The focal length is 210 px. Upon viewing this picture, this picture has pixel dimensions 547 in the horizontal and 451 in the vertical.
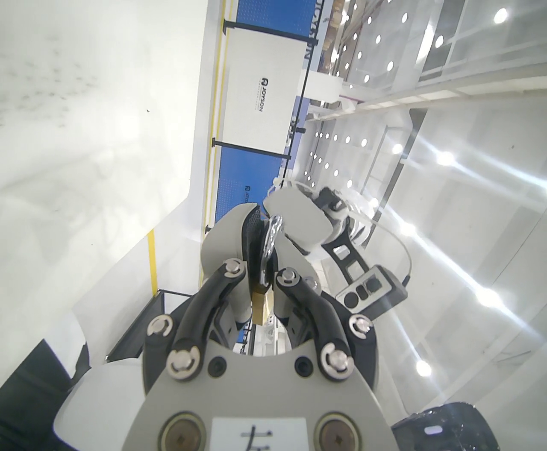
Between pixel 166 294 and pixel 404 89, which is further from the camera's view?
pixel 404 89

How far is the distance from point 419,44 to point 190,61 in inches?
377.57

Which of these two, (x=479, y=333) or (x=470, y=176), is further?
(x=470, y=176)

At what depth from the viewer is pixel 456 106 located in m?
6.200

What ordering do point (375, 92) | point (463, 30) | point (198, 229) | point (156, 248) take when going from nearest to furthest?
point (156, 248) → point (198, 229) → point (463, 30) → point (375, 92)

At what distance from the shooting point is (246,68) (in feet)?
8.811

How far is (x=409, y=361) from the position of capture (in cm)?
612.3

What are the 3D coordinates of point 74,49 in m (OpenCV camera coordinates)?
(-0.213, -0.196, 0.201)

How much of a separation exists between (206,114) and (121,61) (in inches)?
111.46

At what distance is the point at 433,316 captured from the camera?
5.883 metres

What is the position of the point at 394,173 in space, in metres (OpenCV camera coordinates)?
(5.002, -2.064, 7.797)

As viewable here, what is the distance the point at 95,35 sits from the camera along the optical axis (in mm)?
221

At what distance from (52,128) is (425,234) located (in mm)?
8573

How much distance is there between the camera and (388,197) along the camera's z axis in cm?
805.0

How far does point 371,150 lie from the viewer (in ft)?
28.010

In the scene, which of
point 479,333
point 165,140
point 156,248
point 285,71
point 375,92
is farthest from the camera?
point 375,92

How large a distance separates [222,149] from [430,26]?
8.355 m

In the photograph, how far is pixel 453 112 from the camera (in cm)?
628.0

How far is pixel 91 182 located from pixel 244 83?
10.296 feet

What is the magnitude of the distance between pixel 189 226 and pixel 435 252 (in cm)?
729.3

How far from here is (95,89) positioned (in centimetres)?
24.8

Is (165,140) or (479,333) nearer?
(165,140)

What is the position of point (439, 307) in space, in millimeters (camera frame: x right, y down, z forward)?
(5159, 2410, 5776)
